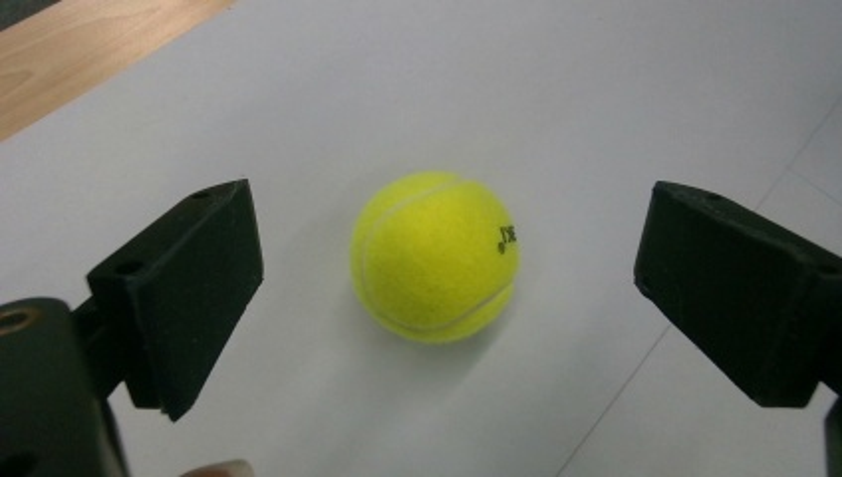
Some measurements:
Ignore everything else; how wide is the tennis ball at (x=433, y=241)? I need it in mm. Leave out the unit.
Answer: 60
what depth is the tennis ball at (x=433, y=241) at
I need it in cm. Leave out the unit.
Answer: 14.1
